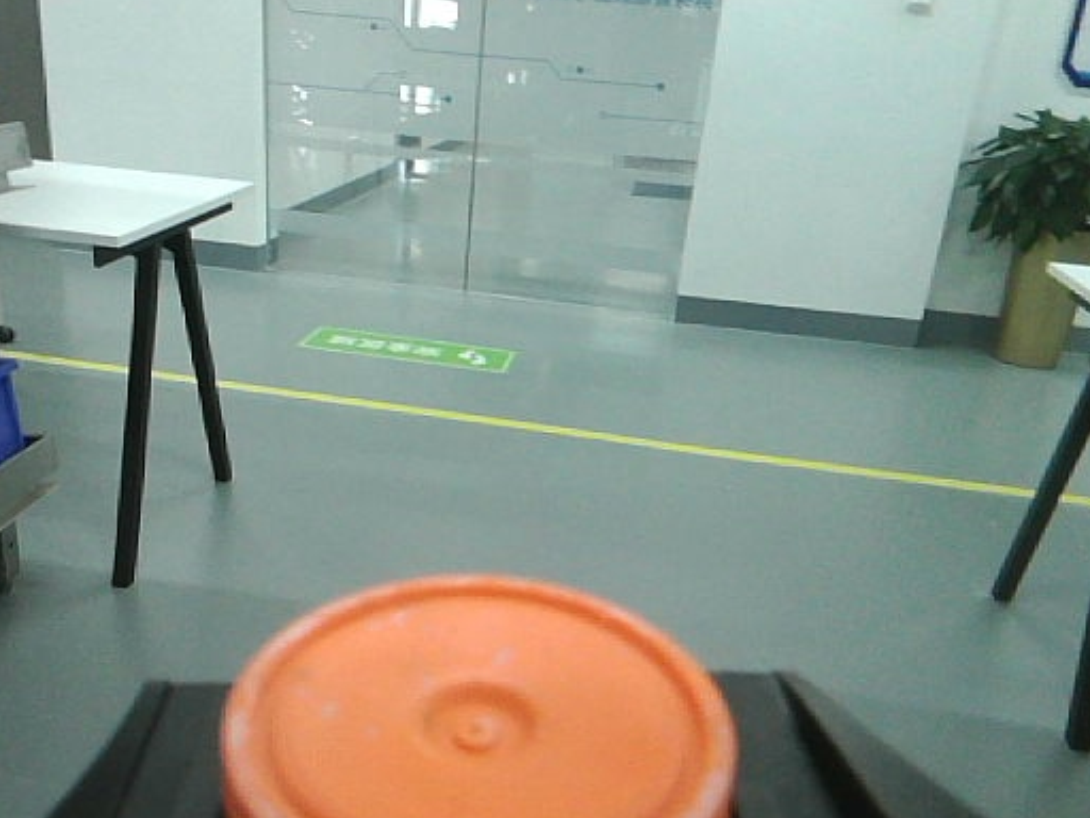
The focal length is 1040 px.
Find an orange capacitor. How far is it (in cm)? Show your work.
Position in the image: (477, 774)
Endpoints: (224, 790), (735, 790)
Apparent size = 735 − 224 = 511 px
Physical size ≈ 4.0 cm
Depth = focal length × physical size ÷ apparent size = 1040 × 4.0 ÷ 511 = 8.1 cm
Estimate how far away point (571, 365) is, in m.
3.779
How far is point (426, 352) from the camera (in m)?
3.799
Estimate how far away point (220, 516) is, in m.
2.487
